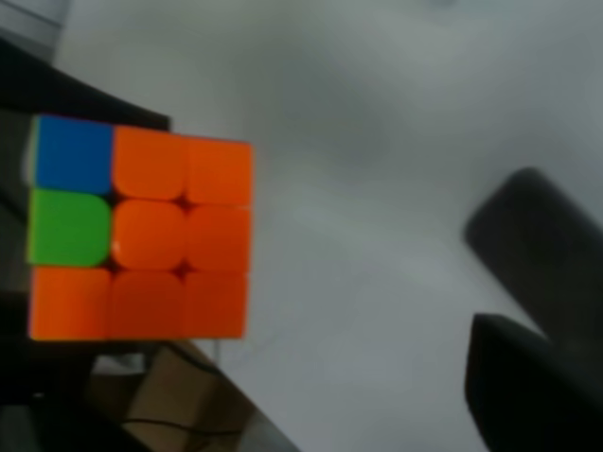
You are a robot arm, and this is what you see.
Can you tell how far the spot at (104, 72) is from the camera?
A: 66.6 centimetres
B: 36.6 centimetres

A

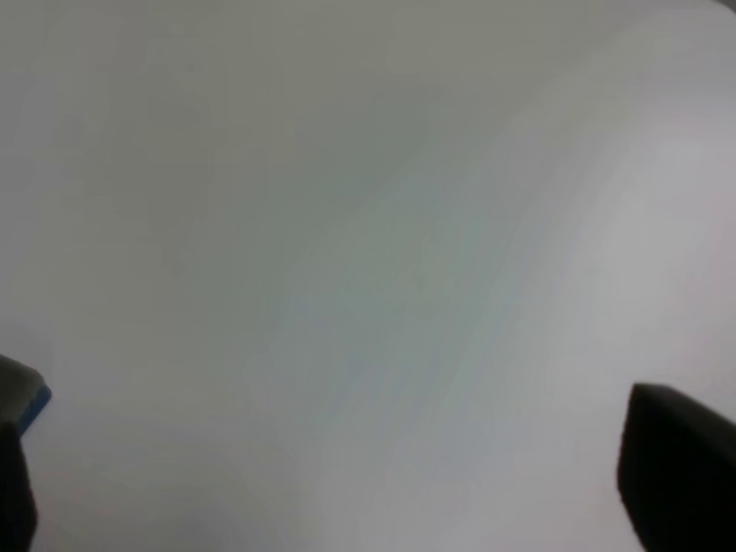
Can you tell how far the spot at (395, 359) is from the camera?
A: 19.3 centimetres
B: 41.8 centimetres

B

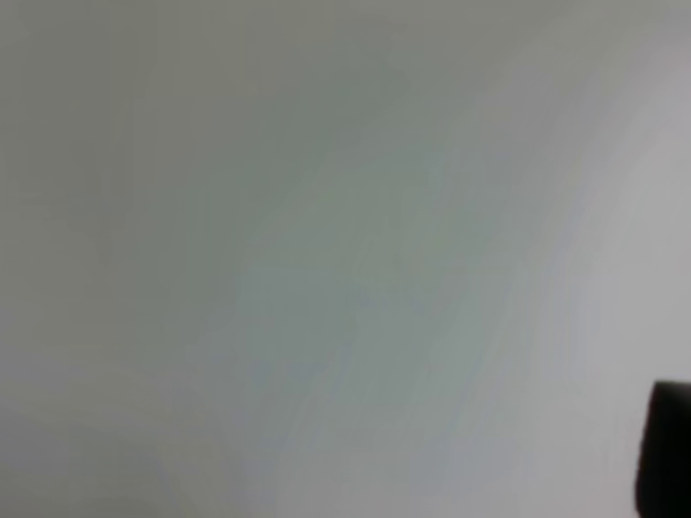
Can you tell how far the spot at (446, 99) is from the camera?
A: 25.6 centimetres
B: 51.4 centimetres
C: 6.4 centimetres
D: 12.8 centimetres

B

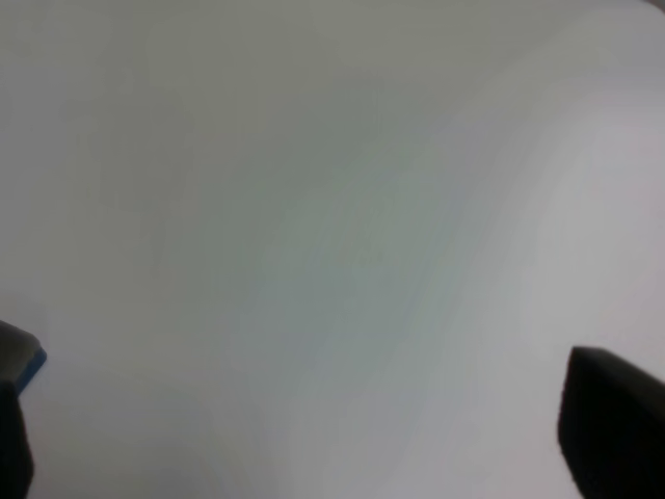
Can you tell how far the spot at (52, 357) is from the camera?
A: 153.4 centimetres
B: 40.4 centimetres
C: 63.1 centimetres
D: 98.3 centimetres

B

